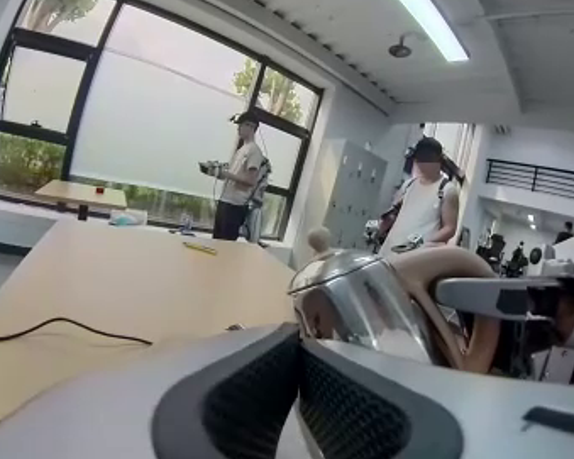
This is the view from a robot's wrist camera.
distance from camera to point <280, 39>: 2.33 m
pixel of the kettle: <366, 307>
d(point <390, 156>, point <417, 58>): 1.74 m
